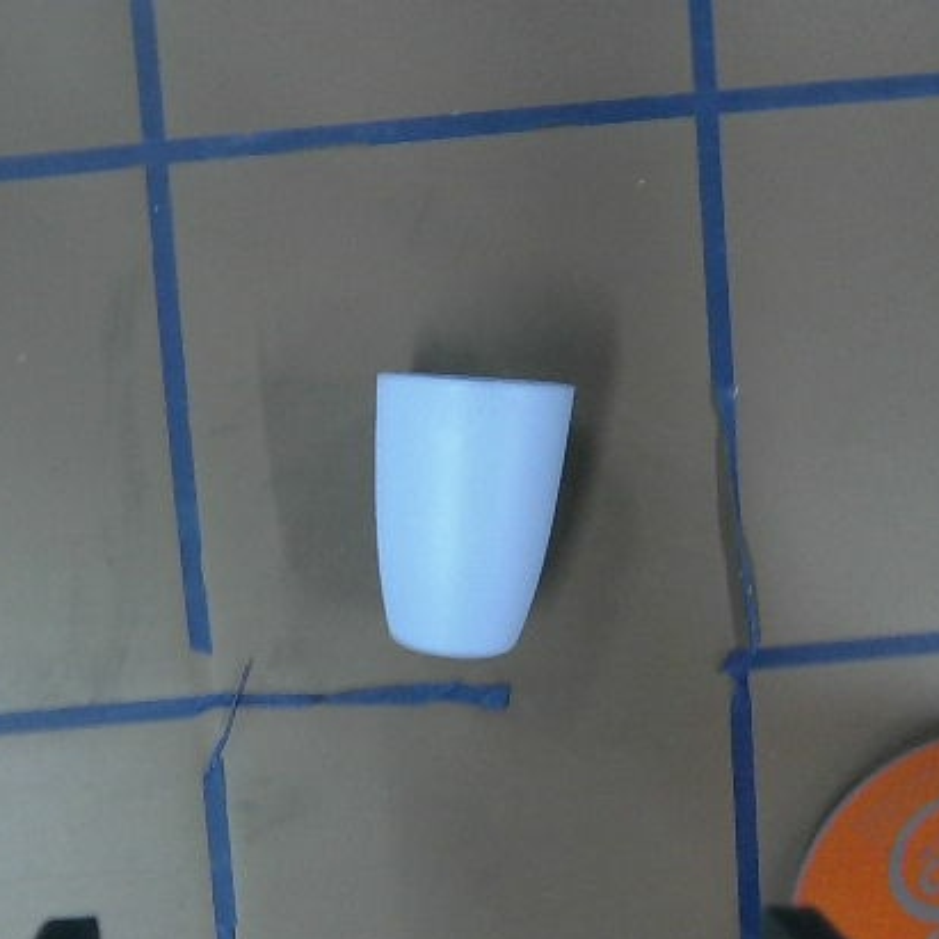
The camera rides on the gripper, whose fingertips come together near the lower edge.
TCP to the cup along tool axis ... 24.5 cm
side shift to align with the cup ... 3.3 cm to the right
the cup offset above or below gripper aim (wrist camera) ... 4.6 cm up
